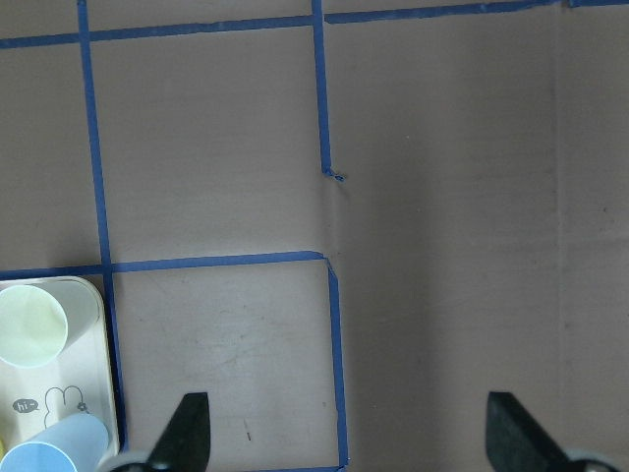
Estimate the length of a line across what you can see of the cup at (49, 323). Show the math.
Real size ≈ 7.6 cm
Opposite edges: (49, 280), (49, 361)
Size in pixels = 361 − 280 = 81 px
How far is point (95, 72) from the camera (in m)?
0.468
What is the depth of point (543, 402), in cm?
49.0
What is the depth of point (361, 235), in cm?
47.8
